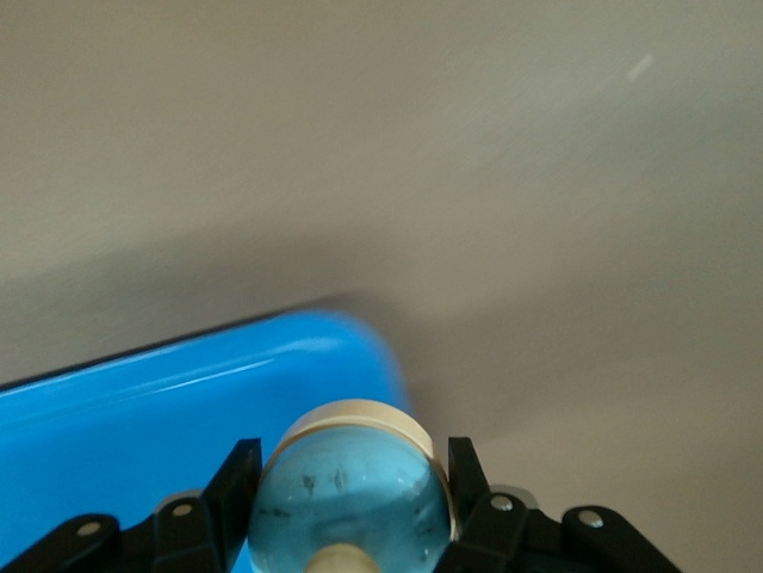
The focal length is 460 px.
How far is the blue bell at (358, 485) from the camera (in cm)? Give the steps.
Physical size ≈ 5.2 cm
Edges: (260, 485), (447, 485)
Size in the image = 447 - 260 = 187 px
Distance from the camera = focal length × physical size / size in the image = 460 × 5.2 / 187 = 12.8 cm
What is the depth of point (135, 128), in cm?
20.6
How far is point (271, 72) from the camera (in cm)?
20.5
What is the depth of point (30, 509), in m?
0.23
